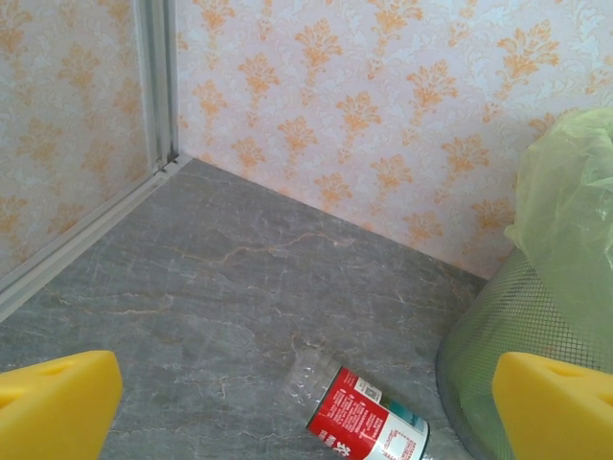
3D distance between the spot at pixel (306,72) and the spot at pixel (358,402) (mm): 381
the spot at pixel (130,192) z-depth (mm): 583
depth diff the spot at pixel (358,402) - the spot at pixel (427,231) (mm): -224
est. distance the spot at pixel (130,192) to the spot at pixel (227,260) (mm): 225
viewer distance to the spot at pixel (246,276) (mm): 464
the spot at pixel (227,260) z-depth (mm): 475
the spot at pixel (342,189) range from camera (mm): 557
